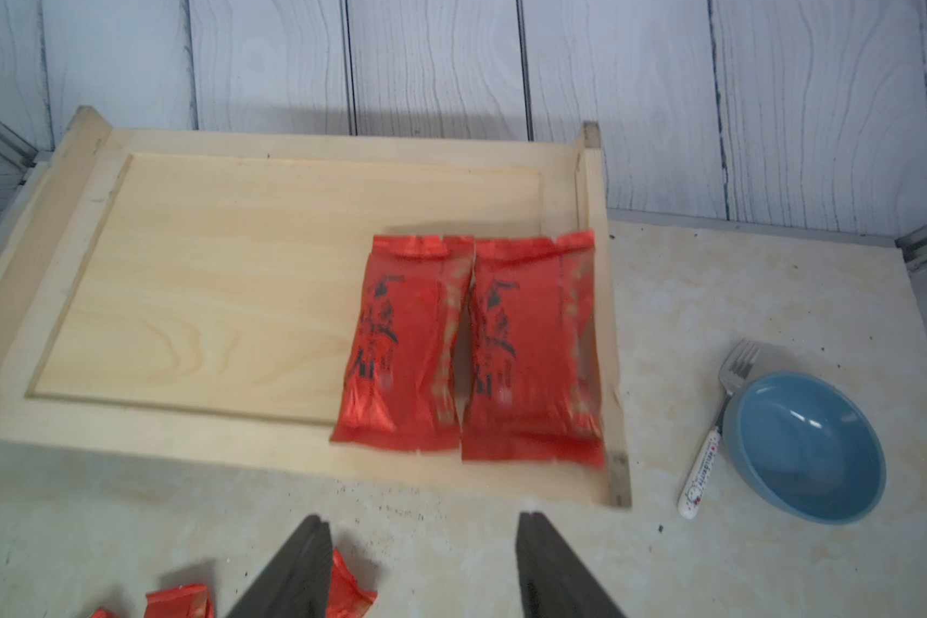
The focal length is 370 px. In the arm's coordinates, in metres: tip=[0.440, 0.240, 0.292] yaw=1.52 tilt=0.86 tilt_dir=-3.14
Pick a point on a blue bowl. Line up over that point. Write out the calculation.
Blue bowl: at (809, 447)
Where the gripper would land: (446, 487)
Offset right in the image ≈ 0.341 m
Offset up in the image ≈ 0.035 m
Image right, in the arm's axes = (cos(yaw), sin(yaw)) = (cos(1.52), sin(1.52)) = (0.051, 0.999)
Image up, in the arm's axes = (-sin(yaw), cos(yaw)) = (-0.999, 0.051)
Move = offset right * image right + offset up * image up = 0.341 * (0.051, 0.999) + 0.035 * (-0.999, 0.051) = (-0.018, 0.342) m
Goal = tip + move = (0.440, 0.240) + (-0.018, 0.342) = (0.422, 0.582) m
Distance to move = sqrt((-0.018)^2 + 0.342^2) = 0.342 m
Lined up already (within 0.02 m)? 0.342 >= 0.02, so no
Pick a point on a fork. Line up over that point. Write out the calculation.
Fork: at (719, 417)
Where the gripper would land: (446, 487)
Offset right in the image ≈ 0.271 m
Offset up in the image ≈ 0.061 m
Image right, in the arm's axes = (cos(yaw), sin(yaw)) = (cos(1.52), sin(1.52)) = (0.051, 0.999)
Image up, in the arm's axes = (-sin(yaw), cos(yaw)) = (-0.999, 0.051)
Move = offset right * image right + offset up * image up = 0.271 * (0.051, 0.999) + 0.061 * (-0.999, 0.051) = (-0.047, 0.274) m
Goal = tip + move = (0.440, 0.240) + (-0.047, 0.274) = (0.393, 0.514) m
Distance to move = sqrt((-0.047)^2 + 0.274^2) = 0.278 m
Lined up already (within 0.02 m)? 0.278 >= 0.02, so no
